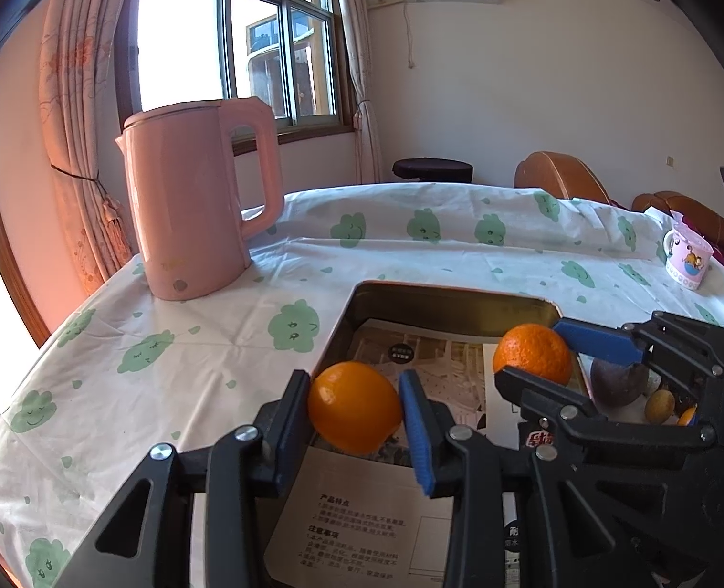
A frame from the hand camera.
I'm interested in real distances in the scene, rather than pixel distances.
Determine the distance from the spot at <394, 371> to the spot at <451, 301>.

6.4 cm

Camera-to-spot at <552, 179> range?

114.8 cm

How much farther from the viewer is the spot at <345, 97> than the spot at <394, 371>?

170.0 cm

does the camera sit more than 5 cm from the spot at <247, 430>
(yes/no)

yes

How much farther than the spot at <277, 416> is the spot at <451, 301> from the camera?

11.6 cm

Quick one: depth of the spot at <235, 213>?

30.5 cm

